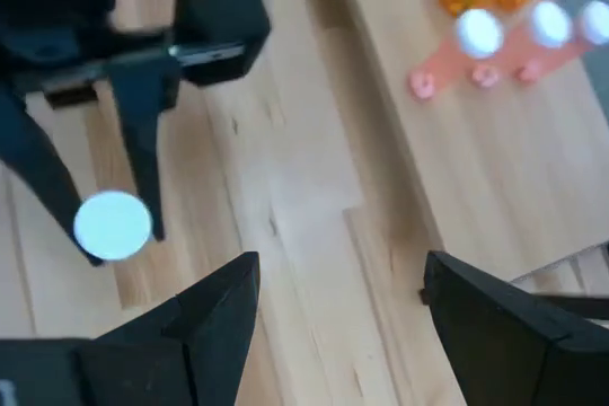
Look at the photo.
[request] How far are the gripper fingertips from the white cap near <114, 221>?
Options: 9.2 cm | 13.8 cm
[reply] 9.2 cm
